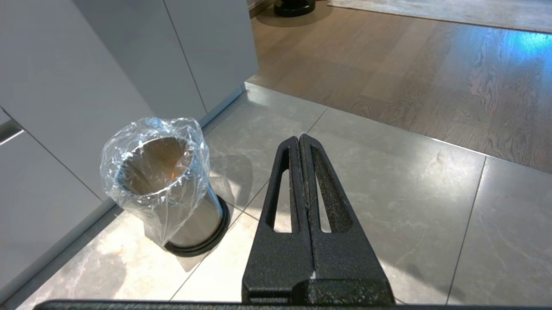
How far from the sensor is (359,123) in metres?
1.081

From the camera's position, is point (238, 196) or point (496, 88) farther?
point (496, 88)

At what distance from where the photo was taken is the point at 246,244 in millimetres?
809

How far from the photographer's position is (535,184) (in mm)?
823

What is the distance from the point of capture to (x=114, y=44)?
716mm

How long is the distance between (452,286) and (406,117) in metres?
0.625

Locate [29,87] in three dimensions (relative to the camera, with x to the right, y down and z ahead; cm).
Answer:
(-55.6, -15.3, 60.4)

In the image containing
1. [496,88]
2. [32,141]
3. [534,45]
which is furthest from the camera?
[534,45]

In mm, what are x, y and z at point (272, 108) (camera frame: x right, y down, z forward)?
(-32, -206, 1195)

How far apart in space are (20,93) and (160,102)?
34.5 centimetres

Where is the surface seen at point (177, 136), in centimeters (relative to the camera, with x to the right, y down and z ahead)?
(-26.6, -5.2, 71.7)

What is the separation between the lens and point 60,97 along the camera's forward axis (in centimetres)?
65.9

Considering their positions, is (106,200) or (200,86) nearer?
(106,200)

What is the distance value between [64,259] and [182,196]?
533mm

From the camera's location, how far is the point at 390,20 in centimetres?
159.6

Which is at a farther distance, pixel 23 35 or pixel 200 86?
pixel 200 86

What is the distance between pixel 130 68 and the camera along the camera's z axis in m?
0.773

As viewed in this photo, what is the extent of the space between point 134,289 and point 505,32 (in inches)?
76.07

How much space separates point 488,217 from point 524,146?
350mm

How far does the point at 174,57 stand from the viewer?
2.850ft

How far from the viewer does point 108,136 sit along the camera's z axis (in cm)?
79.0

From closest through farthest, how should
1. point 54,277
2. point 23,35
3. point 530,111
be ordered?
point 23,35, point 54,277, point 530,111

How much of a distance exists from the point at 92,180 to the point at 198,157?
373 millimetres
